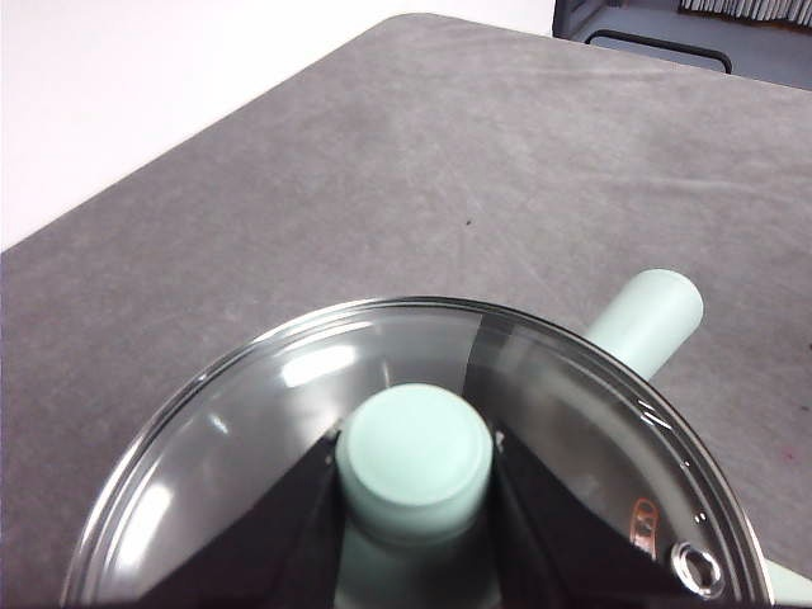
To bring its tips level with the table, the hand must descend 17 centimeters.
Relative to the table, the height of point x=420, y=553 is 18 centimeters.
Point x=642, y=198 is 0 centimeters above the table.
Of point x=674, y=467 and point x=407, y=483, point x=407, y=483 is higher.
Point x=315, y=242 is 0 centimeters above the table.
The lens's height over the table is 28 centimeters.
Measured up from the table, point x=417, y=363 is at 14 centimeters.
